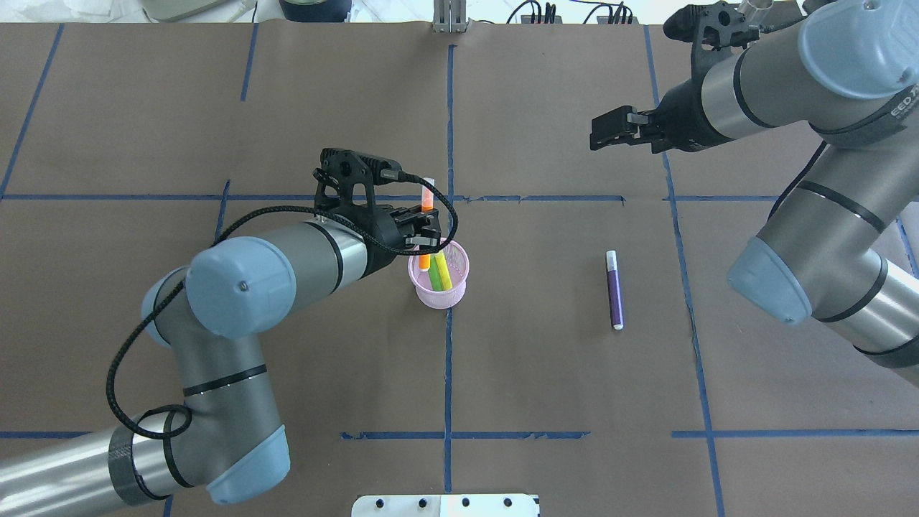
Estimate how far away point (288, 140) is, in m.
0.937
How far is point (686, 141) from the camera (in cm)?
51.5
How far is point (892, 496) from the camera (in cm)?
73.3
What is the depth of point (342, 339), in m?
0.808
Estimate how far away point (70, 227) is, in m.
0.867
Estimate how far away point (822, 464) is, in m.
0.749
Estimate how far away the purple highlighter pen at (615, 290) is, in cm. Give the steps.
True size ≈ 13.6 cm
Edges: (612, 249), (618, 330)
Apparent size = √((618 - 612)² + (330 - 249)²) = 81 px
Focal length ≈ 500 px
Distance from the camera = focal length × true size / apparent size = 500 × 13.6 / 81 = 84.0 cm
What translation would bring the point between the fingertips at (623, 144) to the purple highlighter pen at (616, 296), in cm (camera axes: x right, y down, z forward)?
4.5, 21.0, 17.5
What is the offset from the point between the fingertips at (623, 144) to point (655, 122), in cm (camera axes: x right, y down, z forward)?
-0.4, 0.3, -11.7
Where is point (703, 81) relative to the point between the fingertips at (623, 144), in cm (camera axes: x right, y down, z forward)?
1.7, -1.8, -18.1
